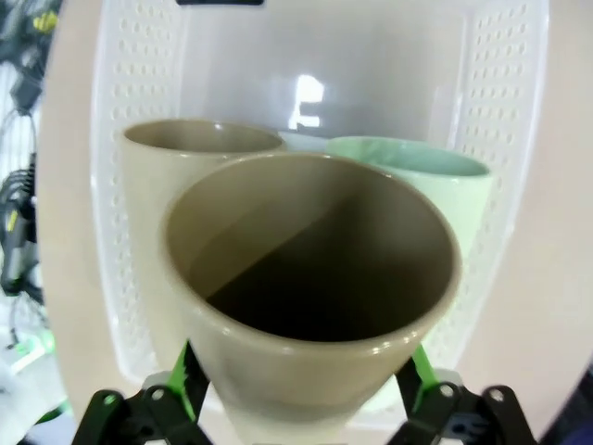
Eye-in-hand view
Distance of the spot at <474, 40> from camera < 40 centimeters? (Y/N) Y.
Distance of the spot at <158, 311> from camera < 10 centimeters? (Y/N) N.
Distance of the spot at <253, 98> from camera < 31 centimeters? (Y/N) Y.
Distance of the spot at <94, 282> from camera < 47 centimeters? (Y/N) Y.
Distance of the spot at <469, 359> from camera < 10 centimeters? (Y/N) N.
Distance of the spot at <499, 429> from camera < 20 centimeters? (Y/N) Y.
